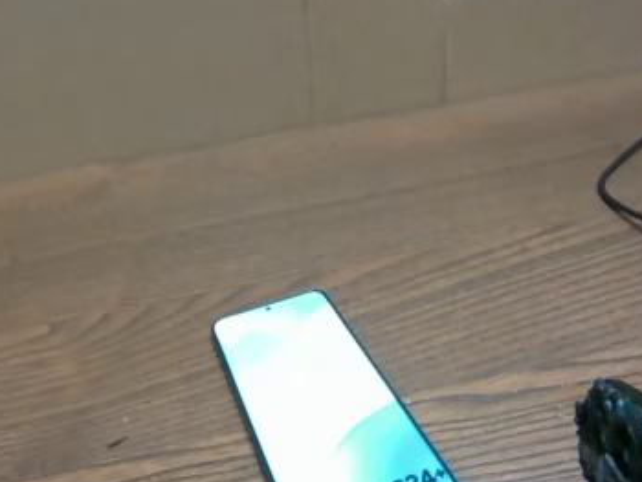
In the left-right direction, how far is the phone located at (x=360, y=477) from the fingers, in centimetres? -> right 4.7 cm
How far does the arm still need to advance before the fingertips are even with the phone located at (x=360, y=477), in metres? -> 0.110 m
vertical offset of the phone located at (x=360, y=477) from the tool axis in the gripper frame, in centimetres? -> down 15.0 cm
